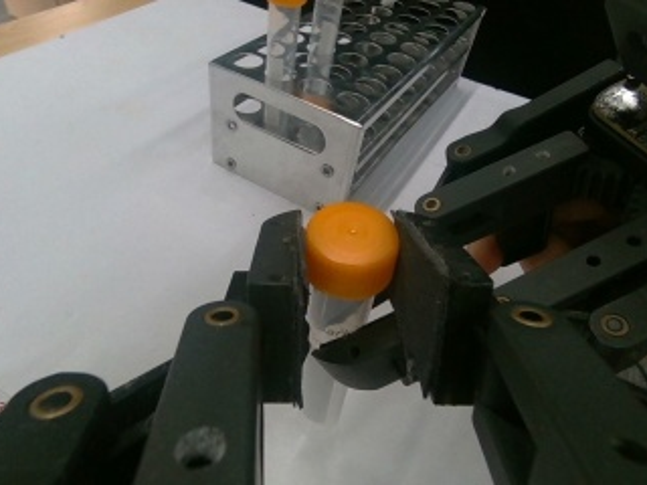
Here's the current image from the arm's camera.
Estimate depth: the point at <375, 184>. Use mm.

Maybe 313 millimetres.

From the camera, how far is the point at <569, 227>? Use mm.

143 millimetres or so.

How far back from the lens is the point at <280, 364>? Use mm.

That's 79 millimetres.

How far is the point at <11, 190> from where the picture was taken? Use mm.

The camera is 260 millimetres from the point at <11, 190>.

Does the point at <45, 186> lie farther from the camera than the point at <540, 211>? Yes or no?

Yes

